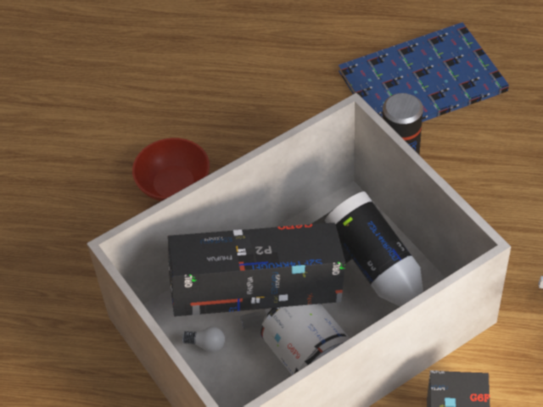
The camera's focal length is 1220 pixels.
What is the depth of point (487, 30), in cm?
186.3
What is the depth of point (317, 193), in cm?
166.3
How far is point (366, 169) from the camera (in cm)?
163.8
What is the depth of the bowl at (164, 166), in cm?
173.8
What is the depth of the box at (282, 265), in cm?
143.4
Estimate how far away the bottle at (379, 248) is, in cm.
151.9
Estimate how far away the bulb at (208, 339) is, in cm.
156.9
